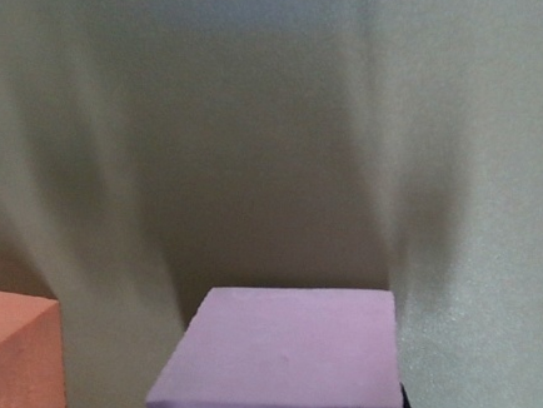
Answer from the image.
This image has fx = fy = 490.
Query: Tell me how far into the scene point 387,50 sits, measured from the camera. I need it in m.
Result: 0.147
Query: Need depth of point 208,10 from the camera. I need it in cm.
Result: 15.4
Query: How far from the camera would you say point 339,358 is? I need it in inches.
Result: 5.0
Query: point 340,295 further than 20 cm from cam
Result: nope
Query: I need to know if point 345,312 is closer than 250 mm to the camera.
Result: yep
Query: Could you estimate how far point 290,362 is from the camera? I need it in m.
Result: 0.127
